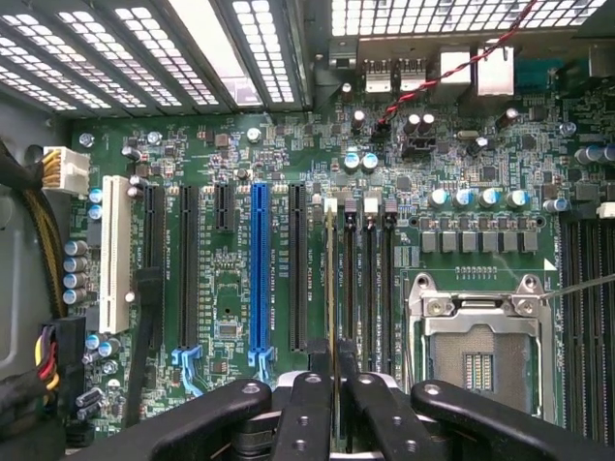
Find the distance between the processor socket at (x=478, y=352) and the camera. Answer in centimetres. Write numbers in words.
Twenty centimetres.
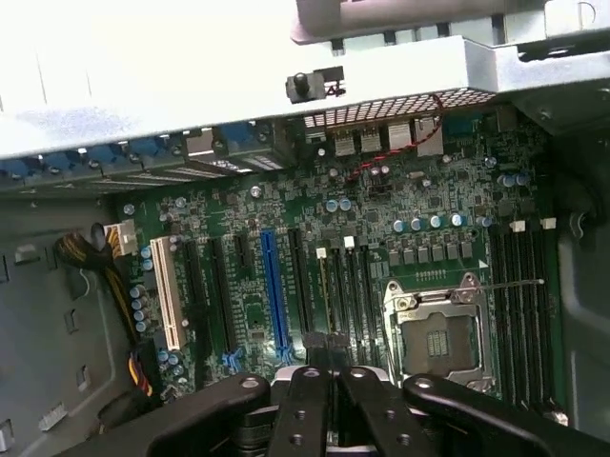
Find the distance between the socket at (x=443, y=332) and the camera. Answer in centimetres. Write numbers in words.
Twenty-eight centimetres.
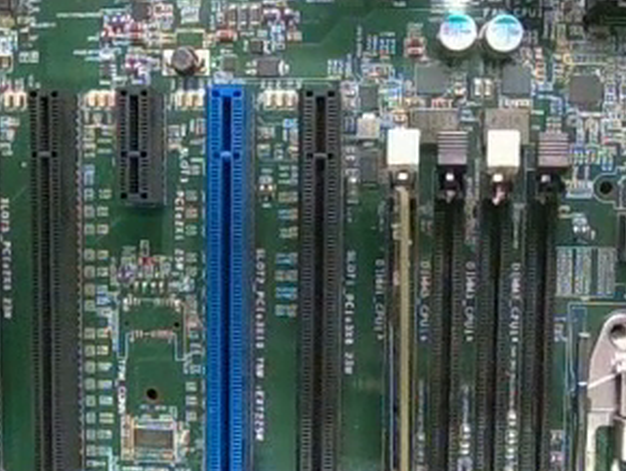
Find the distance between the motherboard at (x=152, y=387) and the camera. Answer in centimetres. Write numbers in words.
Twenty centimetres.
